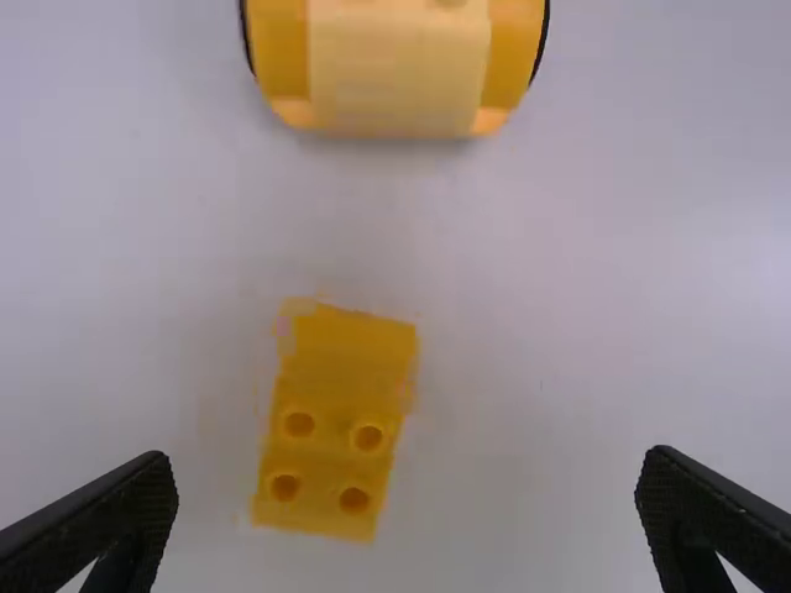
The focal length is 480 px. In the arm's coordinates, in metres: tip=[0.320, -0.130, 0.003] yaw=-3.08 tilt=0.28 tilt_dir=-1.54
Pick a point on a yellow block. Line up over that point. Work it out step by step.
Yellow block: pixel (334, 419)
Spot straight below the gripper: (407, 435)
Gap right in the picture ≈ -0.017 m
Gap up in the picture ≈ 0.005 m
Picture right, in the arm's axes = (cos(yaw), sin(yaw)) = (cos(-3.08), sin(-3.08)) = (-0.998, -0.062)
Picture up, in the arm's axes = (-sin(yaw), cos(yaw)) = (0.062, -0.998)
Move = gap right * picture right + gap up * picture up = -0.017 * (-0.998, -0.062) + 0.005 * (0.062, -0.998) = (0.017, -0.004) m
New position = tip + move = (0.320, -0.130) + (0.017, -0.004) = (0.337, -0.134) m
Distance to move = sqrt(0.017^2 + (-0.004)^2) = 0.017 m
Lined up before the move (within 0.02 m)? 0.017 < 0.02, so yes
